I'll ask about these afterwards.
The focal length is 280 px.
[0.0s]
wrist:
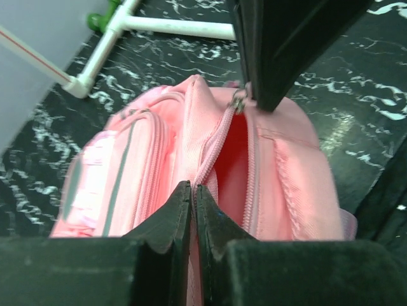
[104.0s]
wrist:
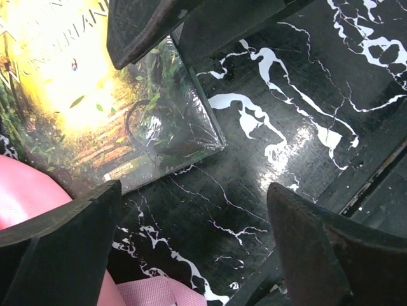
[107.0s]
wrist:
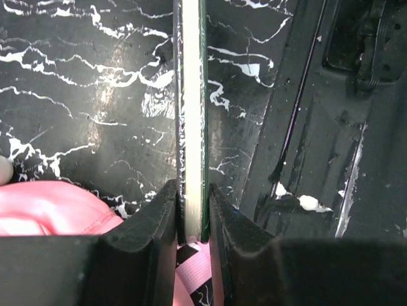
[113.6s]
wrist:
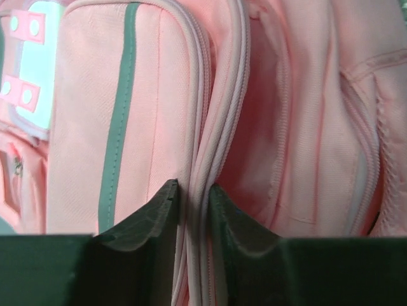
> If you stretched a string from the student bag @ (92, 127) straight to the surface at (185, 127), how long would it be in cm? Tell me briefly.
The distance is about 6.8 cm.
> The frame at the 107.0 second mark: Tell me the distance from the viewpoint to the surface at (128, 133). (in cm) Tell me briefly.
Around 27.6 cm.
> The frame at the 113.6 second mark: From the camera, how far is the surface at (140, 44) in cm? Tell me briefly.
Somewhere near 15.6 cm.
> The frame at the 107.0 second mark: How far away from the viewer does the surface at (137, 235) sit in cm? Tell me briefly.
7.6 cm or so.
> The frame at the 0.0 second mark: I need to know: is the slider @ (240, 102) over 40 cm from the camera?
Nope
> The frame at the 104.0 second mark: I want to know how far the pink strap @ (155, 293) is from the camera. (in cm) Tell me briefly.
Roughly 19.9 cm.
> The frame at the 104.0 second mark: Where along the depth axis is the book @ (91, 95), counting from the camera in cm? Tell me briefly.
Approximately 18.3 cm.
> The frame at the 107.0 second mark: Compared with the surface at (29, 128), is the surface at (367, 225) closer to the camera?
Yep
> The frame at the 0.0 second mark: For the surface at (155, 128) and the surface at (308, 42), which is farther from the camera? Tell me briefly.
The more distant is the surface at (155, 128).
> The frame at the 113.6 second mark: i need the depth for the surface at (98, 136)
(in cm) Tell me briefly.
Maybe 16.9 cm.
